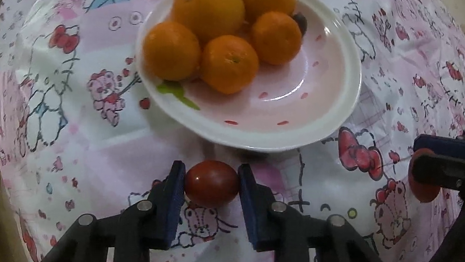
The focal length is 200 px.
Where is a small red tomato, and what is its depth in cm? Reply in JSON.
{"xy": [211, 183], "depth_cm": 10.3}
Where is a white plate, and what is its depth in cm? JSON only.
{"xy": [349, 91], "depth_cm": 13.0}
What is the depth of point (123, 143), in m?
0.14
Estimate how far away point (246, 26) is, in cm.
15.3
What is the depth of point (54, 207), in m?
0.11
